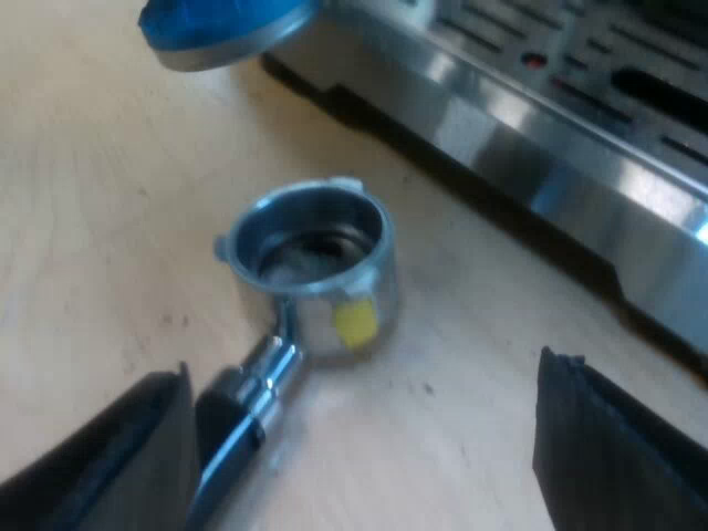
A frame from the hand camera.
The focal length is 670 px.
I'm wondering how far the handle at (x=238, y=426) is from pixel (x=169, y=492). Answer: around 89 mm
how far pixel (x=260, y=323) from pixel (x=323, y=318) Answer: around 32 mm
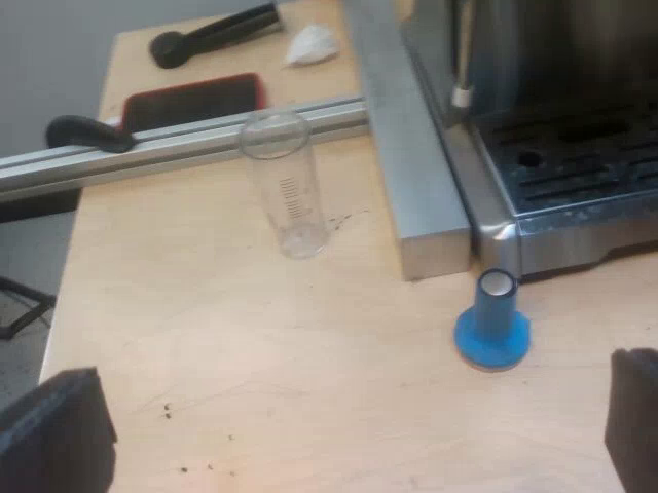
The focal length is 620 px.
I'm wondering how far the blue tamper at (x=494, y=332) is from pixel (x=273, y=153). Answer: around 208 mm
how far the aluminium rail at (x=153, y=144) from the grey metal block at (x=407, y=154) Answer: around 251 mm
